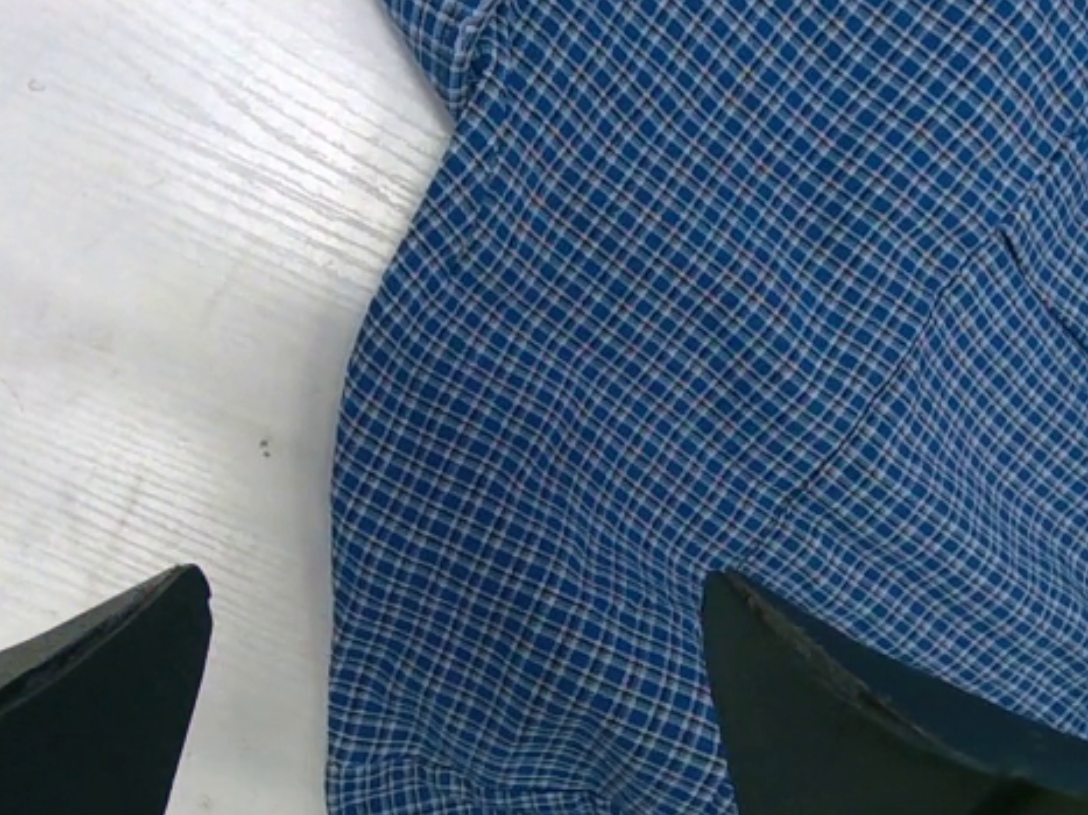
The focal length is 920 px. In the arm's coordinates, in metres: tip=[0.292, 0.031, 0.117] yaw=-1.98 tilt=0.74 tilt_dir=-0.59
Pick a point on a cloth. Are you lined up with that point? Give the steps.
Cloth: at (811, 273)
Spot straight below the gripper: (418, 492)
Error right in the image ≈ 0.106 m
Error up in the image ≈ 0.057 m
Image right, in the arm's axes = (cos(yaw), sin(yaw)) = (cos(-1.98), sin(-1.98)) = (-0.398, -0.917)
Image up, in the arm's axes = (-sin(yaw), cos(yaw)) = (0.917, -0.398)
Move = error right × image right + error up × image up = 0.106 × (-0.398, -0.917) + 0.057 × (0.917, -0.398) = (0.010, -0.120) m
New position = tip + move = (0.292, 0.031) + (0.010, -0.120) = (0.302, -0.089) m
Length of the move = √(0.010² + (-0.120)²) = 0.120 m
Lined up (within 0.02 m)? 0.120 ≥ 0.02, so no
